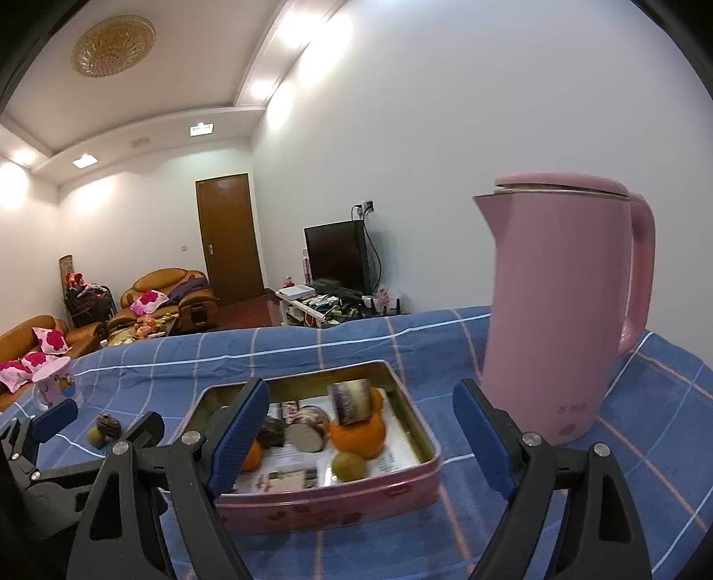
### distance from the pink tin seen at column 338, row 504 to the surface at column 563, row 359 in mm?
~181 millimetres

### distance from the small green fruit seen at column 349, row 466 to the tall pink kettle seen at column 561, row 312 in mm?
~188 millimetres

### distance from the surface at column 262, row 388 to the surface at column 205, row 280 in mm?
~3777 millimetres

### distance from the surface at column 270, row 445 to the surface at column 128, row 243 in mm?
~4542 millimetres

### distance from the surface at column 452, row 185 to the surface at column 360, row 243 in mm?
~646 millimetres

### Which is closest to the camera between the surface at column 262, row 388 and the pink tin seen at column 338, row 504?
The surface at column 262, row 388

### Depth reading at the tall pink kettle seen at column 561, row 312 in mm?
~150 millimetres

